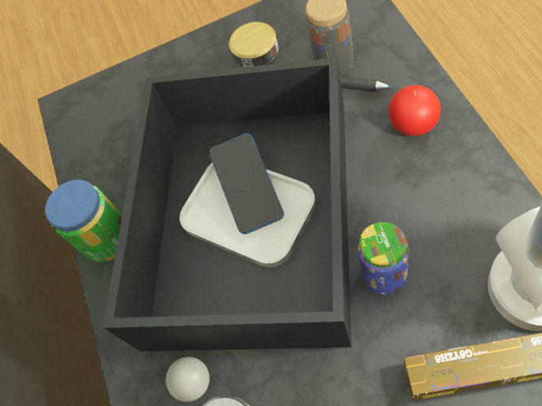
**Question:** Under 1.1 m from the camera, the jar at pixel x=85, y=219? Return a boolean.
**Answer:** true

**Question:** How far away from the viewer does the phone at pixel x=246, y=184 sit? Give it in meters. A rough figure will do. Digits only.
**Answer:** 0.90

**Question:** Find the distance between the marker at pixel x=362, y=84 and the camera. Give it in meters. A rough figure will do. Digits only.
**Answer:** 0.96

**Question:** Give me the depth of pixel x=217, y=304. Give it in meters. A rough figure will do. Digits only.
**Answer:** 0.84

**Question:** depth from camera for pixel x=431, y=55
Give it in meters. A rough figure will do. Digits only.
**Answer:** 0.98

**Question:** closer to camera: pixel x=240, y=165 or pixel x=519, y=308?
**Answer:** pixel x=519, y=308

